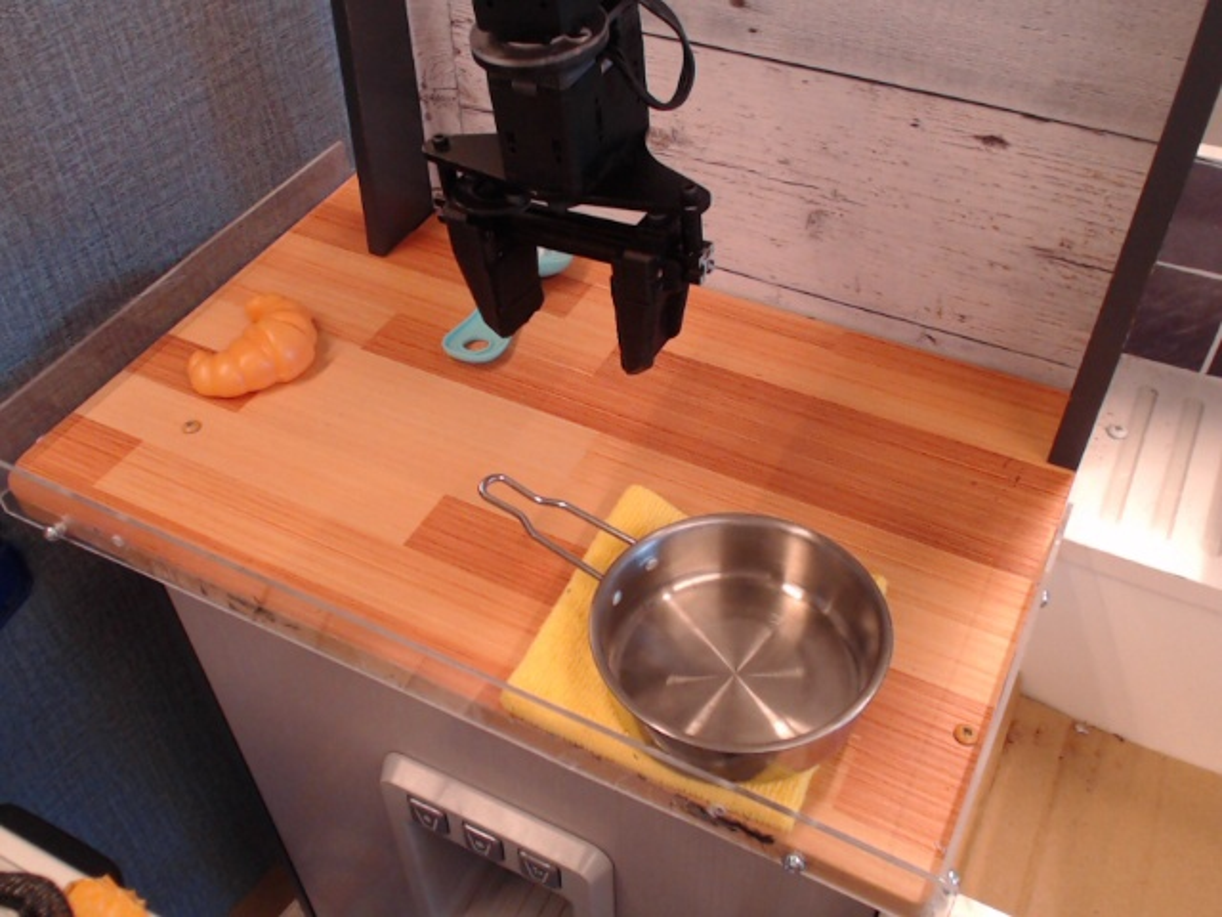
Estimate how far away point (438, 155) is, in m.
0.375
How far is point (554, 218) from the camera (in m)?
0.374
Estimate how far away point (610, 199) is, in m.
0.346
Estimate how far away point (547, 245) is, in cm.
38.0
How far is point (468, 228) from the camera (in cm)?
37.9
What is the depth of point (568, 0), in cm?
31.2
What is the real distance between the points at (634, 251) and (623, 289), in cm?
1.5
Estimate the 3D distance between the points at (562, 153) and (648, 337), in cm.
6.5
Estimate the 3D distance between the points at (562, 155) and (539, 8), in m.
0.044
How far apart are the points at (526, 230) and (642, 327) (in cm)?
5.1
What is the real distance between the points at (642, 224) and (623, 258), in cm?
1.2
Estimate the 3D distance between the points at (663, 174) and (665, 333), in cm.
6.0
